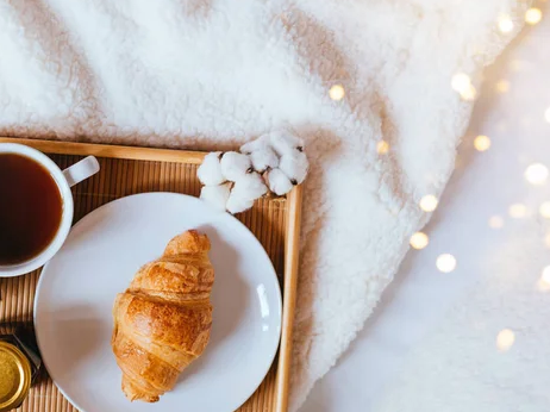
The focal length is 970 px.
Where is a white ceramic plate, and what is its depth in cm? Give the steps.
Position in the image: (111, 274)
Opposite edges: (37, 295), (277, 334)
Size in pixels = √((277 − 37)² + (334 − 295)²) = 243 px
Actual size ≈ 19.8 cm
Depth = focal length × actual size / size in pixels = 970 × 19.8 / 243 = 79.0 cm
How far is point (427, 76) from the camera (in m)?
0.849
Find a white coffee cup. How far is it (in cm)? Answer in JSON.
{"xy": [54, 173], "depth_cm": 74.1}
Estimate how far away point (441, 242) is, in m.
0.882
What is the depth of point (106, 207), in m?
0.778
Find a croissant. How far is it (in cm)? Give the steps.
Position in the image: (164, 317)
Opposite edges: (132, 400), (195, 231)
Size in pixels = √((195 − 132)² + (400 − 231)²) = 180 px
Actual size ≈ 13.9 cm
Depth = focal length × actual size / size in pixels = 970 × 13.9 / 180 = 74.9 cm
